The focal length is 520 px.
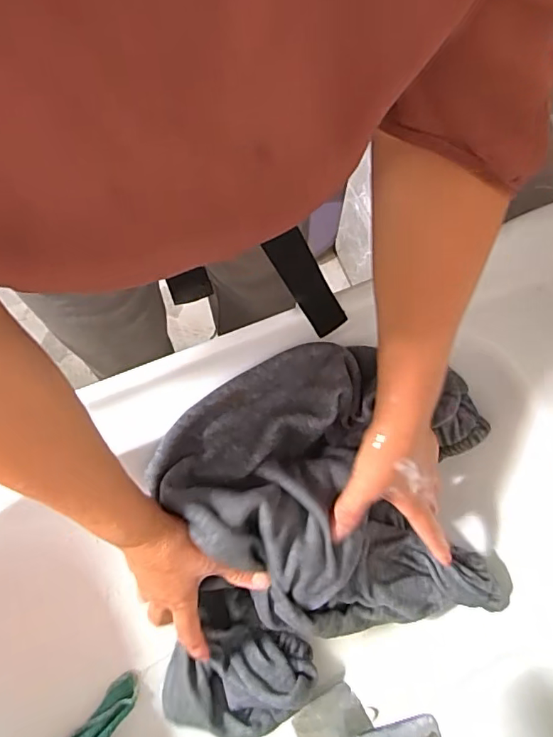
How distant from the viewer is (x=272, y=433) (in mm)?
463

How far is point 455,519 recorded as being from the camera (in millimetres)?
551

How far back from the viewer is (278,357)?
0.480 meters

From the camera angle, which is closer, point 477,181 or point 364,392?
point 477,181

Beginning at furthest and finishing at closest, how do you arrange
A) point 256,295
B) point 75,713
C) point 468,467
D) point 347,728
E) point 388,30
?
point 256,295
point 468,467
point 75,713
point 347,728
point 388,30

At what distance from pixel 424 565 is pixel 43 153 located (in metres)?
0.463

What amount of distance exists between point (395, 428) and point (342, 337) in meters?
0.124

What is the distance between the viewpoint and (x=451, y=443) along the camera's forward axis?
514 mm

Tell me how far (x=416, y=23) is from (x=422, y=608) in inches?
19.07

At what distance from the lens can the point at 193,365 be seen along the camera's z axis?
0.484 meters

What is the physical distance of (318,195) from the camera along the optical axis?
0.925 ft

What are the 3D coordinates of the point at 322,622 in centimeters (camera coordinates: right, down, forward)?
(4.2, 23.2, 47.4)

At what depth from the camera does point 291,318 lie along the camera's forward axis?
48.3 cm

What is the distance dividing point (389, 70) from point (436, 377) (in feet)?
0.741

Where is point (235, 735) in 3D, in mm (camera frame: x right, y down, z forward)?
(-37, 332, 469)

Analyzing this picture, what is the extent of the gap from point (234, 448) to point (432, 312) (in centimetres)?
21.8

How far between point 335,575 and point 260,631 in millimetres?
130

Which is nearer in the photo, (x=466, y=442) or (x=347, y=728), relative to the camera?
(x=347, y=728)

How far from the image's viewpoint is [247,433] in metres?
0.483

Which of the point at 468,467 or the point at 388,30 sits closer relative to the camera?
the point at 388,30

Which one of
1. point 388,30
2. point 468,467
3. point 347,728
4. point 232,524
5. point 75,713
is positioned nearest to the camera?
point 388,30

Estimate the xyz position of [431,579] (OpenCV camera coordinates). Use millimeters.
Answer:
(149, 202, 496)

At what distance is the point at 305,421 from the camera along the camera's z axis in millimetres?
468
